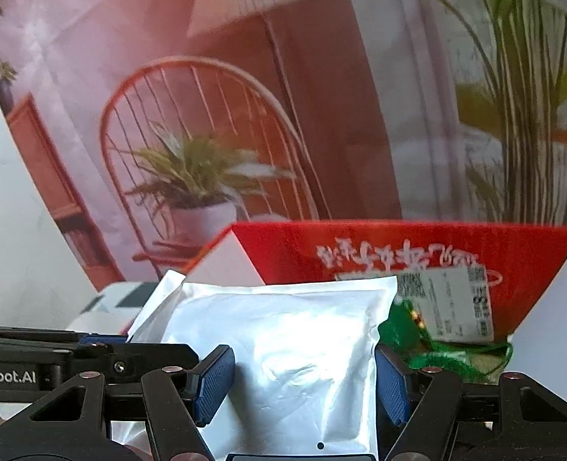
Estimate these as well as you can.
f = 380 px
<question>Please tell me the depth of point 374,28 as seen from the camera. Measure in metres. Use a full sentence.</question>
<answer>Point 374,28 is at a depth of 0.371 m.</answer>
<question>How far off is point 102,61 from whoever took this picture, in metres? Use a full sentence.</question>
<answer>The camera is separated from point 102,61 by 0.532 m.</answer>
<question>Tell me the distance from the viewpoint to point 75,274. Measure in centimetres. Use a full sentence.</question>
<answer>Point 75,274 is at a depth of 95.8 cm.</answer>
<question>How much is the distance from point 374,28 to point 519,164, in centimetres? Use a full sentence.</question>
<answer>The vector from point 374,28 to point 519,164 has a length of 23.1 cm.</answer>
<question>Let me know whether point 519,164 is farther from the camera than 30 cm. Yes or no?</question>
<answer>yes</answer>
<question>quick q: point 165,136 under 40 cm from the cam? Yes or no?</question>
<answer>no</answer>
